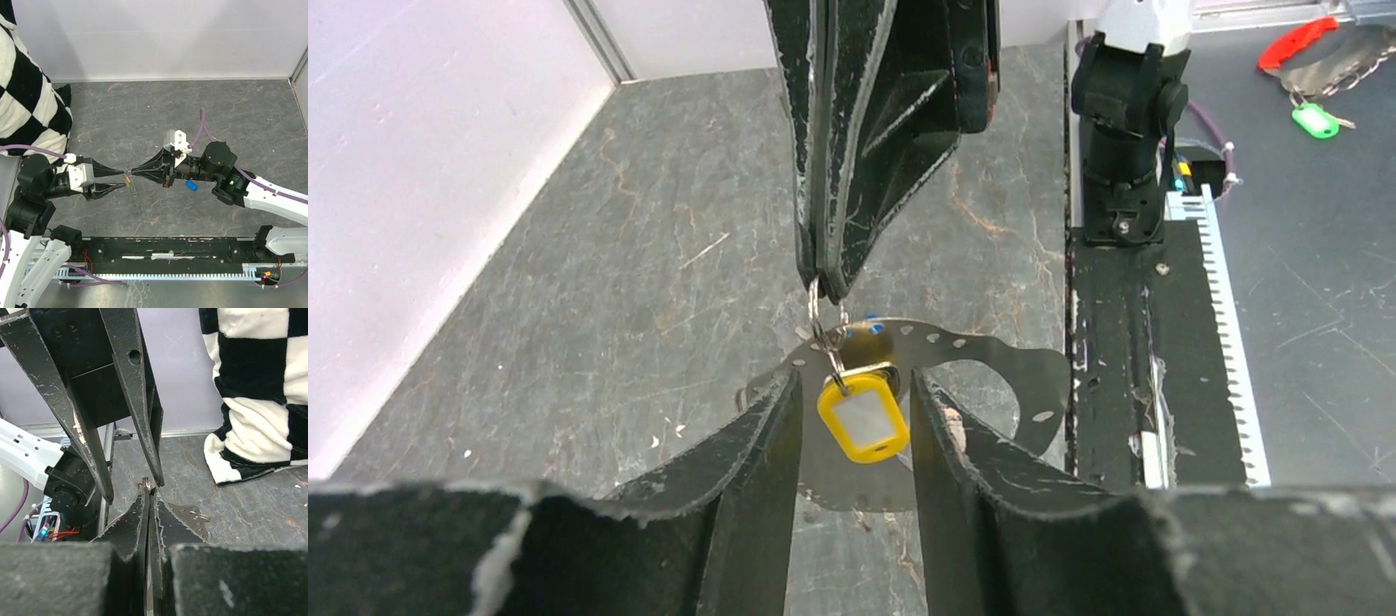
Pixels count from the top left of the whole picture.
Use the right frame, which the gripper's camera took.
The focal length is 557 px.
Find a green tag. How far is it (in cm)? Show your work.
Position in the image: (1316, 120)
Edges: (1298, 105), (1333, 137)
Size in pixels = sqrt((1333 - 1298)^2 + (137 - 105)^2) = 47 px
True size: about 4.8 cm
Distance from the camera = focal length * true size / size in pixels = 557 * 4.8 / 47 = 56.9 cm
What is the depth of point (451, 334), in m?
0.644
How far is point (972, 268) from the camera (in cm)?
54.0
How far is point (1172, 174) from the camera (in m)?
0.556
